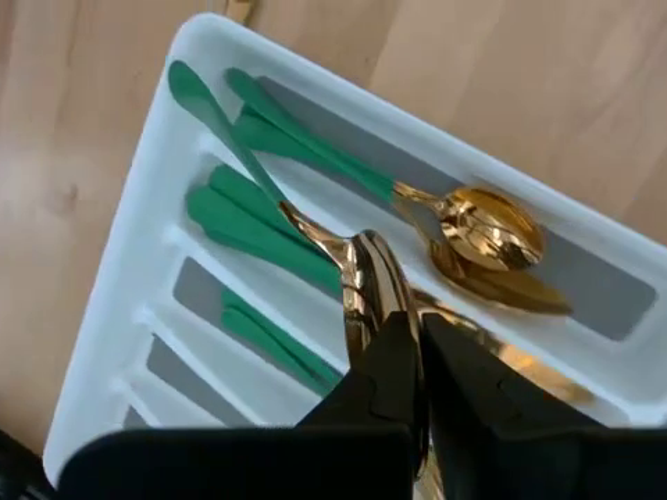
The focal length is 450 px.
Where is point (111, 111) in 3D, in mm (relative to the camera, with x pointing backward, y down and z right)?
(-292, -87, -138)

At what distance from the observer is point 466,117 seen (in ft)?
0.715

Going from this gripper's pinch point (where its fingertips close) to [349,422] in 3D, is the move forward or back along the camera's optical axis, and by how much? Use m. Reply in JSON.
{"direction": "back", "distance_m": 0.050}

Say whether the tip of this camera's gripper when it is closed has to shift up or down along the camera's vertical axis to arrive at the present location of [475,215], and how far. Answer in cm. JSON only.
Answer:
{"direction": "up", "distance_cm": 3.5}

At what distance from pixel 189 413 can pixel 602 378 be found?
24.4 centimetres

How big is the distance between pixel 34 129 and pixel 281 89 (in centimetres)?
18.9

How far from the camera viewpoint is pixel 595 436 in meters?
0.034

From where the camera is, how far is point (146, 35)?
0.272m

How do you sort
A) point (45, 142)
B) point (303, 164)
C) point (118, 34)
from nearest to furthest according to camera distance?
point (303, 164)
point (118, 34)
point (45, 142)

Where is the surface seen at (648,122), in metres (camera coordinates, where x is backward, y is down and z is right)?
(-0.191, -0.057, 0.142)

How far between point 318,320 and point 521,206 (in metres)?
0.124

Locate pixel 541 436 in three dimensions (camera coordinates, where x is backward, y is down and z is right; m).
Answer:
(-0.043, 0.019, 0.021)

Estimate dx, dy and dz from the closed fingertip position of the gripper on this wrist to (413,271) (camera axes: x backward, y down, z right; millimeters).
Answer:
(-109, -9, 20)

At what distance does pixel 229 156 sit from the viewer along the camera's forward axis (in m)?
0.255

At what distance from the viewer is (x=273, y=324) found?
0.270 metres

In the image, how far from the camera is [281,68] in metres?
0.218

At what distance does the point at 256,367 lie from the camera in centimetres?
28.0

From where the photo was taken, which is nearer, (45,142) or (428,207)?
(428,207)

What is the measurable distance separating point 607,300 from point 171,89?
0.230 m

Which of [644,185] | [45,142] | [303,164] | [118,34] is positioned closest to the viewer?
[644,185]

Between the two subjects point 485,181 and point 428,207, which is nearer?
point 485,181

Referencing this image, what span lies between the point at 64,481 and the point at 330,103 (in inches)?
8.52

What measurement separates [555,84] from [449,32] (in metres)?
0.056

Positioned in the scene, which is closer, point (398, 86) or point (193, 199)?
point (398, 86)

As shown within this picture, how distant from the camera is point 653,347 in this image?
7.46 inches

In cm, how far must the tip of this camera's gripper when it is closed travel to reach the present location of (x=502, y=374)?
3.8

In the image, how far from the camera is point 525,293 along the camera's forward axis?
0.210 meters
